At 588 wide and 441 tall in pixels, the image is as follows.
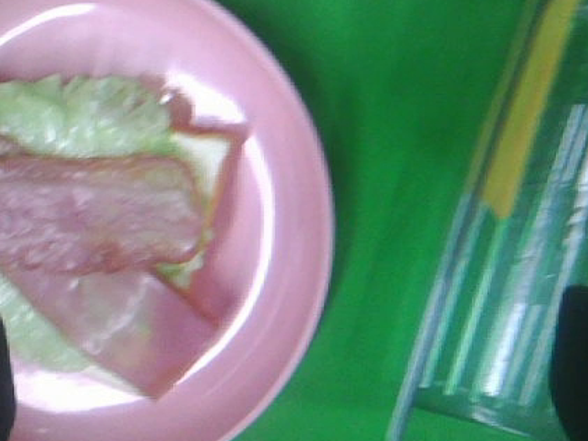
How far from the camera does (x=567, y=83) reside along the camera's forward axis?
28.7cm

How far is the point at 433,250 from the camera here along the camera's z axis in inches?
11.88

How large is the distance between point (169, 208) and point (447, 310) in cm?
12.7

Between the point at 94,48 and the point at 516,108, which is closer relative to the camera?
the point at 516,108

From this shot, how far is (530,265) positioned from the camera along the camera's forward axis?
30.2 centimetres

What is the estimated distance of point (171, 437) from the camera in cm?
30.0

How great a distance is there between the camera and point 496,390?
31.3cm

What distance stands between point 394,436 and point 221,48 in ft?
0.604

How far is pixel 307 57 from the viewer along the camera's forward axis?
0.287m

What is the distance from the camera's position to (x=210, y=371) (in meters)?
0.306

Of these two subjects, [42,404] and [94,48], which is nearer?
[94,48]

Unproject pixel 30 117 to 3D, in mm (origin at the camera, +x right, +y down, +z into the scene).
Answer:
(-103, -40, 267)

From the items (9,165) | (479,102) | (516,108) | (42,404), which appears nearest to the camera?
(516,108)

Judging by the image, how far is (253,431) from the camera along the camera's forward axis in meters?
0.319

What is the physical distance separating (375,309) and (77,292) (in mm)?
125

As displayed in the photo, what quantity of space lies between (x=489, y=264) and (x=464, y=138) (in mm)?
55

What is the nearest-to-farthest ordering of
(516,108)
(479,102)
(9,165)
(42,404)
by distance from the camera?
(516,108) < (9,165) < (479,102) < (42,404)

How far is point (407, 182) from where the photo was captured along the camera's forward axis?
0.973 feet

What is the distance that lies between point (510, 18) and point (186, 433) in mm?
216

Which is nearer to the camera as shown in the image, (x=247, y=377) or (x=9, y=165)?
(x=9, y=165)

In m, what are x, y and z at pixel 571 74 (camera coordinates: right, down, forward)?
(0.113, -0.059, 0.286)

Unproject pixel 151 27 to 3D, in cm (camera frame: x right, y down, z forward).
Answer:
(-5.8, -7.9, 28.0)

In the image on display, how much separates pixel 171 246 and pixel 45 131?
0.217 feet
